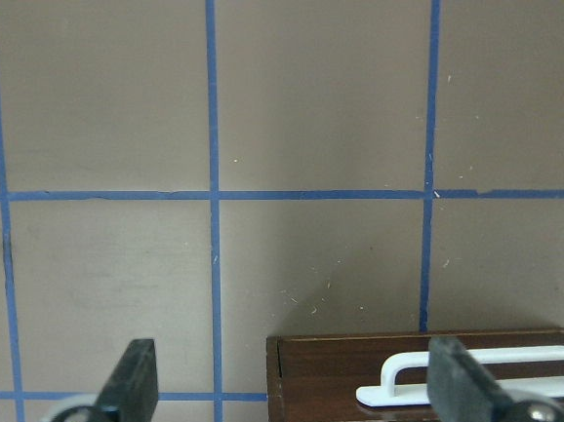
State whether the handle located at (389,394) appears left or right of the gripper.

Right.

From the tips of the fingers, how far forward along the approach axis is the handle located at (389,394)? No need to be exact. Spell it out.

One hundred eighty millimetres.

